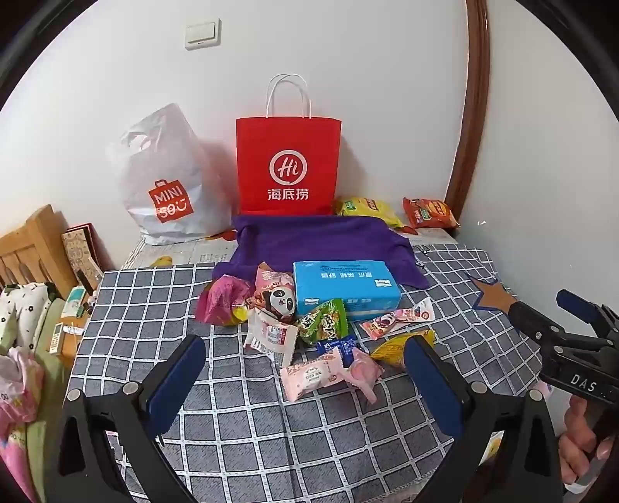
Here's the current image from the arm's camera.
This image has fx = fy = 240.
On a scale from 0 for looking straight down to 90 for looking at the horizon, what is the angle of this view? 56°
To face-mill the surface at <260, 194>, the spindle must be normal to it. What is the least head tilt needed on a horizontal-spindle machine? 1°
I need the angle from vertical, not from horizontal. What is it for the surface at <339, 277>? 85°
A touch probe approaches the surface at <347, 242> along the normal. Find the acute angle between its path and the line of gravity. 1°
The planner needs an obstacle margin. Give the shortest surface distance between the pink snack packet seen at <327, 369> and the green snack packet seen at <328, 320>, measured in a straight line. 1.9 cm
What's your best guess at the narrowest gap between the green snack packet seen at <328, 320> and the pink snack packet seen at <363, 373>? 2.6 cm
